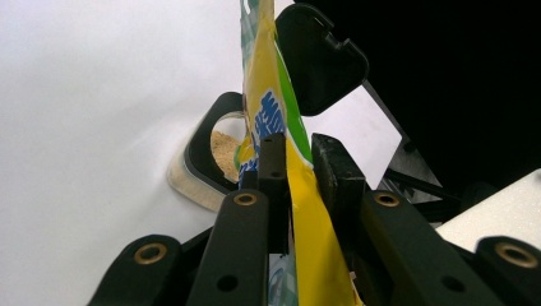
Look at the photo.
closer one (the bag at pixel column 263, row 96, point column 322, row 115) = bag at pixel column 263, row 96
